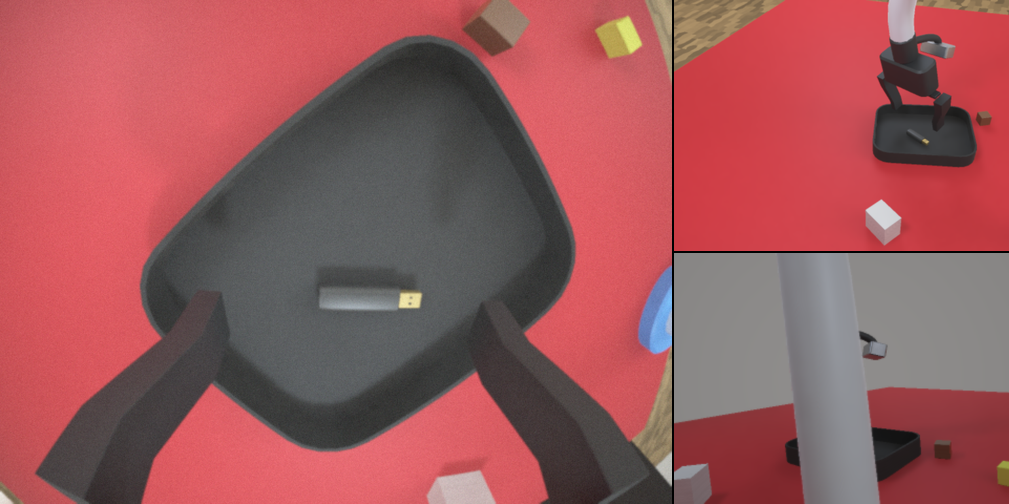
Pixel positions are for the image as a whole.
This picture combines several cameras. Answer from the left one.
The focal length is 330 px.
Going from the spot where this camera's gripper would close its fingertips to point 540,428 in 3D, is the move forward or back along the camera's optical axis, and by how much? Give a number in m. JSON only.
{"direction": "back", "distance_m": 0.042}

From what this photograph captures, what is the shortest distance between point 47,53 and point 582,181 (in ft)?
1.14

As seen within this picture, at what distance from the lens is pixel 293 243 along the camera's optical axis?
0.16 m

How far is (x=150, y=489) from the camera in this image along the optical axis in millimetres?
228

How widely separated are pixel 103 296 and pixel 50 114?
119 mm

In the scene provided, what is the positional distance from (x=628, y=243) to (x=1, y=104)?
0.47m

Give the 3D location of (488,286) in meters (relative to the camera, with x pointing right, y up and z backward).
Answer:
(0.089, -0.021, -0.177)

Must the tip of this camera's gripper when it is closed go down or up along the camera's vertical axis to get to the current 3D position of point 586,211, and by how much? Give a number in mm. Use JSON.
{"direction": "up", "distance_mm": 53}

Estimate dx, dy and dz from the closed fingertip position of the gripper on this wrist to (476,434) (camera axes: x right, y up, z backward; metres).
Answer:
(0.109, -0.124, -0.100)

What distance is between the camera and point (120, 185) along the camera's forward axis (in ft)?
0.49

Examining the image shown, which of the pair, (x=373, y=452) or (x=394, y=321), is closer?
(x=394, y=321)

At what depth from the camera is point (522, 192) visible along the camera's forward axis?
16.2 centimetres

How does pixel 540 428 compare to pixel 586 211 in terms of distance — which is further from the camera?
pixel 586 211

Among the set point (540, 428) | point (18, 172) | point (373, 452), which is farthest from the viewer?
point (373, 452)

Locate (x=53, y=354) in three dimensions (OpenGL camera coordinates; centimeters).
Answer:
(-21.7, -7.9, -17.7)

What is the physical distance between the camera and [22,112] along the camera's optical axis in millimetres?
126

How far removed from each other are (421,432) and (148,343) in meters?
0.20

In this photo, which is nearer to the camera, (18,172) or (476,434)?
(18,172)

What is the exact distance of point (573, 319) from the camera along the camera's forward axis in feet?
0.64

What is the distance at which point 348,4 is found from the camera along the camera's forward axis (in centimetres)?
13.0

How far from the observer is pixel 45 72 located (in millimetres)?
121

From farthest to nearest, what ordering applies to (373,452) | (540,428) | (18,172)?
(373,452)
(18,172)
(540,428)

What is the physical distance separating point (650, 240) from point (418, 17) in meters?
0.25

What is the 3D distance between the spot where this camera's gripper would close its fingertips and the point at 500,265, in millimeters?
105

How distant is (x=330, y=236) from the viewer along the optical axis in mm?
162

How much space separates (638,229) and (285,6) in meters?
0.29

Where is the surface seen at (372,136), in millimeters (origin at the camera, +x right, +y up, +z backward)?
(17, 55, -149)
